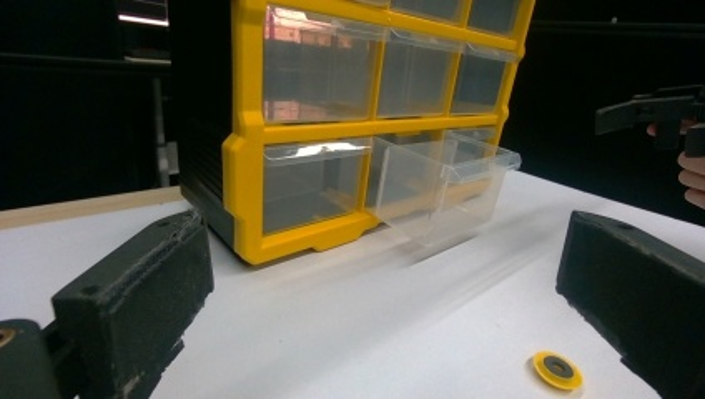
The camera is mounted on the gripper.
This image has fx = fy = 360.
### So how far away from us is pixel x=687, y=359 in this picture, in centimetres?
6.5 cm

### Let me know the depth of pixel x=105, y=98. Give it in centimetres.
106.8 cm

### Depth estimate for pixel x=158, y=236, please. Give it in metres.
0.070 m

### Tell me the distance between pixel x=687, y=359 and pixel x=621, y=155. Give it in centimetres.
106.2 cm

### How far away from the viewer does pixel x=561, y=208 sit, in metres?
0.521 m

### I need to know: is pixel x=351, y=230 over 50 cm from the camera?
No

